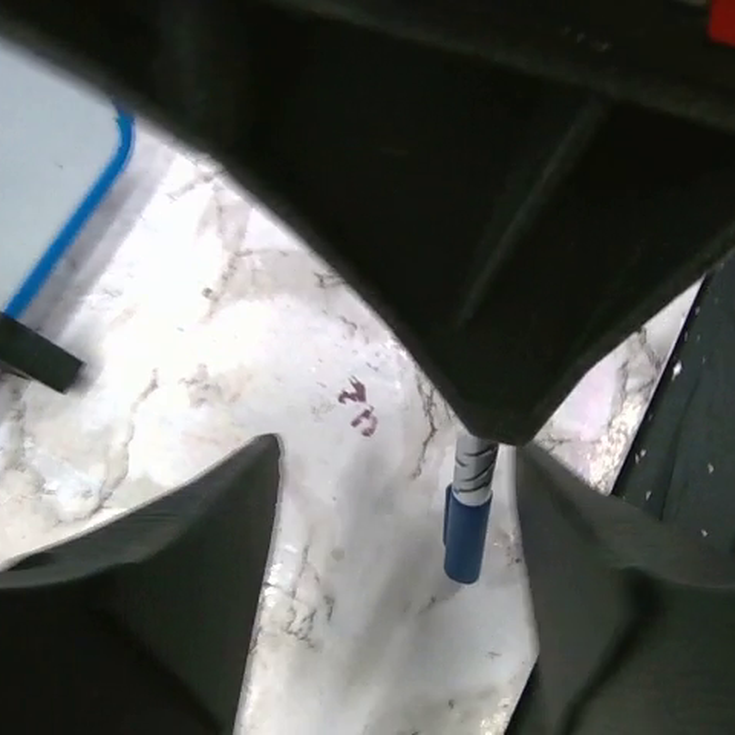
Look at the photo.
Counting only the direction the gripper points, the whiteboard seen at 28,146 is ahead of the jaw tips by 95 mm.
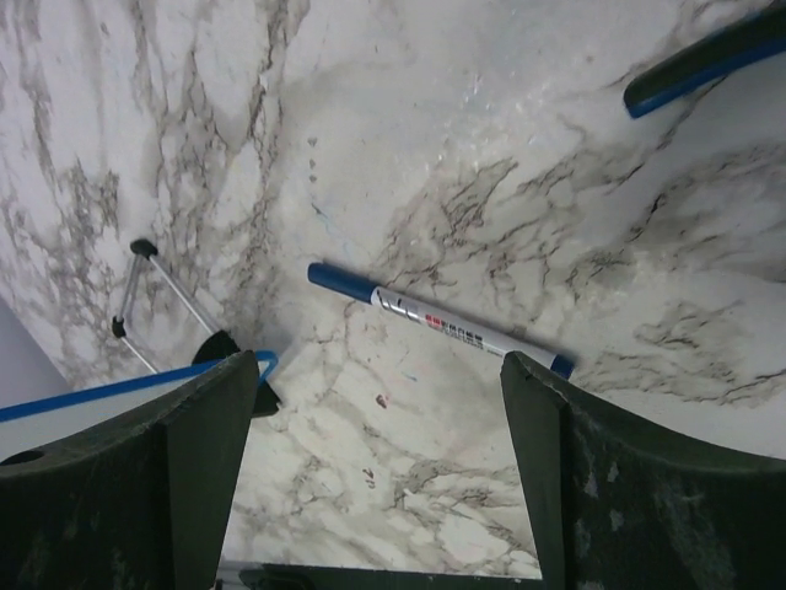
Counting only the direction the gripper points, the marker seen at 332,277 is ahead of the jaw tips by 93 mm.
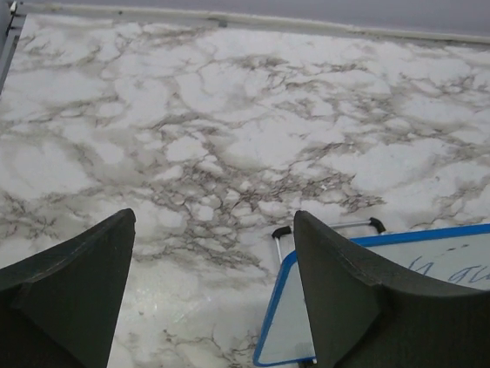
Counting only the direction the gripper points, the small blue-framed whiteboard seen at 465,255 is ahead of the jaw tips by 38 mm.
